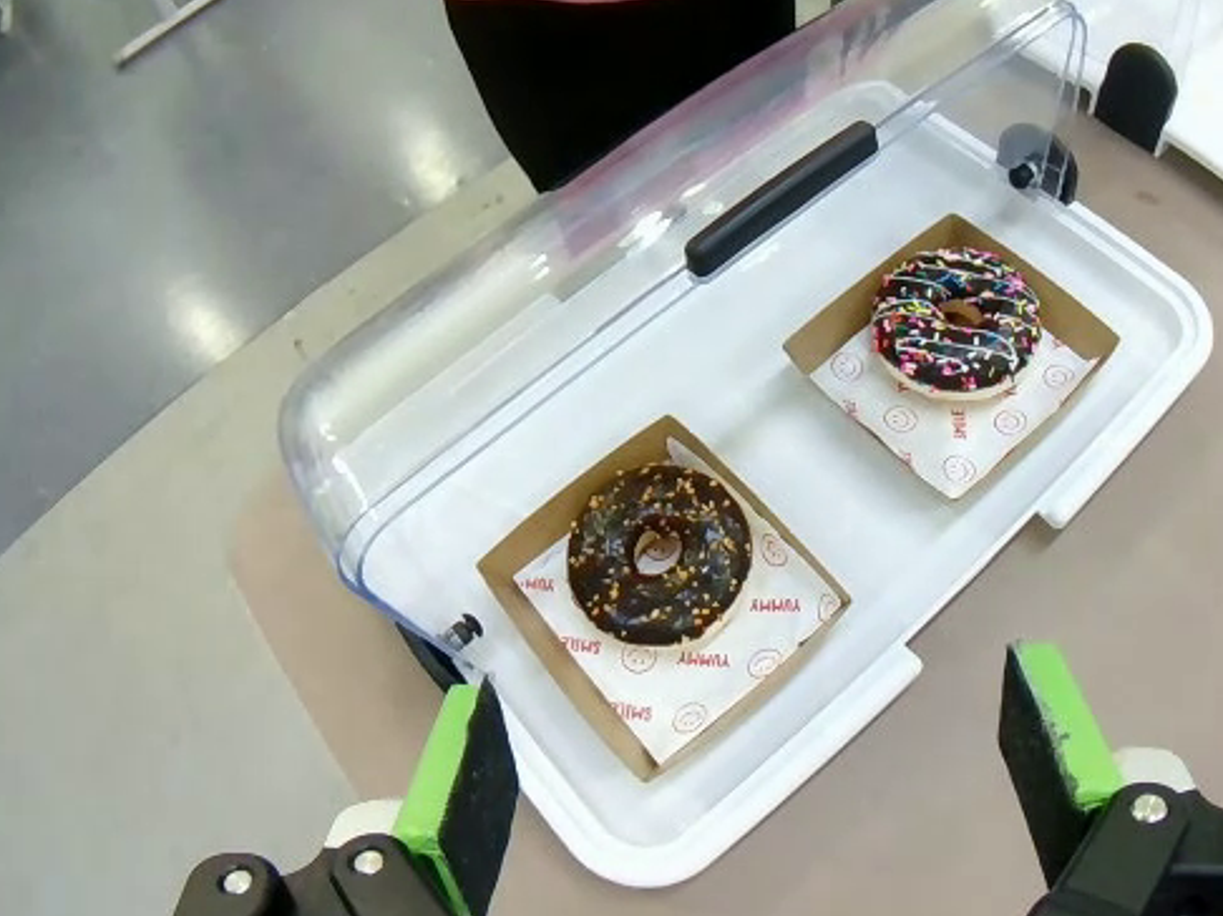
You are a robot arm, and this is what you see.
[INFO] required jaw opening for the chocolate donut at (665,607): 4 in
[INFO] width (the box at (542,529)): 5 in
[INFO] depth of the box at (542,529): 18 in
